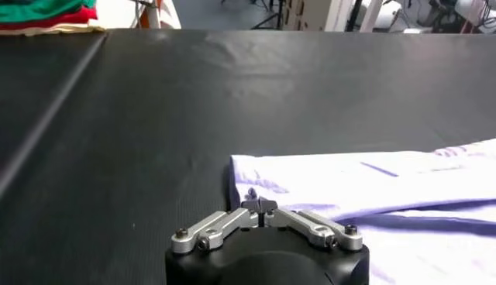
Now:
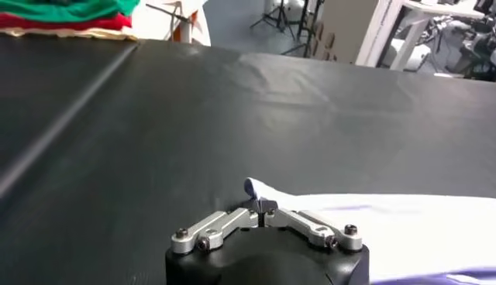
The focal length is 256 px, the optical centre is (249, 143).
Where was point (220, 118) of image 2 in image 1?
[193, 95]
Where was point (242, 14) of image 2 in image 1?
out of view
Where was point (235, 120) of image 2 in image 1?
[207, 95]
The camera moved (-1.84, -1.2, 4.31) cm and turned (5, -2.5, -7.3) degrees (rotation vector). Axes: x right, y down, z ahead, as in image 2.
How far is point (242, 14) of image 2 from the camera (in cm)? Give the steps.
In image 1: out of view, so can't triangulate
Depth by eye ≈ 292.9 cm
